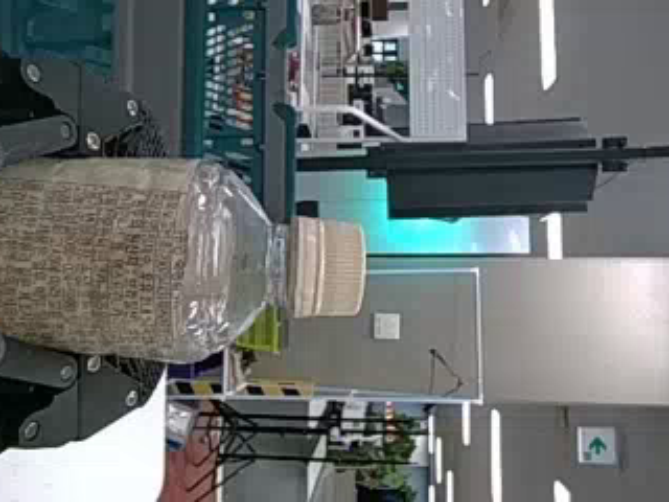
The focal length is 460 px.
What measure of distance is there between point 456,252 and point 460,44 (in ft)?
3.380

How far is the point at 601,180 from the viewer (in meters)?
3.228

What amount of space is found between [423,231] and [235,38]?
5.973 feet

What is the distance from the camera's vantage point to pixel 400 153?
1547 millimetres

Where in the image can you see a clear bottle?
[116,256]

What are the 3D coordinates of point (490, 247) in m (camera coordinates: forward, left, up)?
(2.263, -0.777, 0.016)

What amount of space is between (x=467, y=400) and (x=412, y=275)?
0.638 meters

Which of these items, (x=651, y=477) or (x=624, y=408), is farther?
(x=624, y=408)

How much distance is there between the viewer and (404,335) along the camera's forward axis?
7.379ft

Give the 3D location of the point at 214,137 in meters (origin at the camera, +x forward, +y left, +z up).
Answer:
(0.596, 0.158, 0.150)

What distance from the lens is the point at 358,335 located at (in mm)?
2274

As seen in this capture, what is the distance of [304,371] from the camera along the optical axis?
229.6cm

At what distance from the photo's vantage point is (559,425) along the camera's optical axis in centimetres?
361.8

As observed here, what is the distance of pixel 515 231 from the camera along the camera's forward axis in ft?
7.396

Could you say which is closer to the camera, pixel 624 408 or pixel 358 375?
pixel 358 375

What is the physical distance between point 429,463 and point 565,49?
214.64 inches

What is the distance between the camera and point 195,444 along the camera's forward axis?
2.783m

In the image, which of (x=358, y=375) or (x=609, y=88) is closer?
(x=358, y=375)
